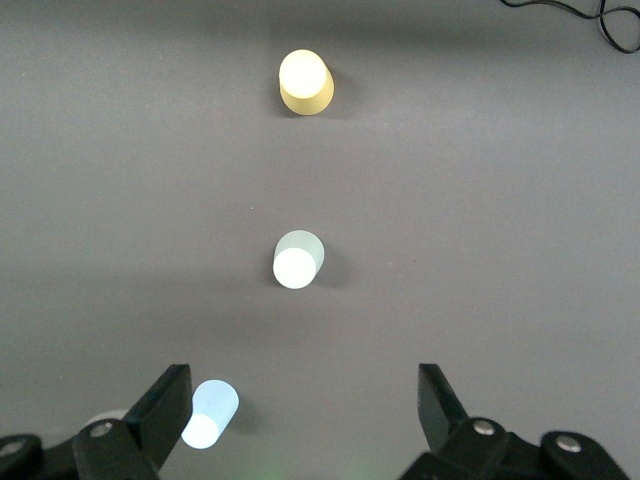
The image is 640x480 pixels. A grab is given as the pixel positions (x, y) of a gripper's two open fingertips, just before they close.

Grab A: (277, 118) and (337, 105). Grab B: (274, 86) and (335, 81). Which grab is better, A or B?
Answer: B

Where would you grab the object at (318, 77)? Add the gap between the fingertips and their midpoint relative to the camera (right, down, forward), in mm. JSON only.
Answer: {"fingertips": [[276, 93], [335, 74]], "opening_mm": 79, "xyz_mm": [-22, -202, 493]}

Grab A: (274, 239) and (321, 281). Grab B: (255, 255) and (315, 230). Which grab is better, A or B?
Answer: A

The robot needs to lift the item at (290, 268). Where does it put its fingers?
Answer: [[271, 250], [324, 269]]

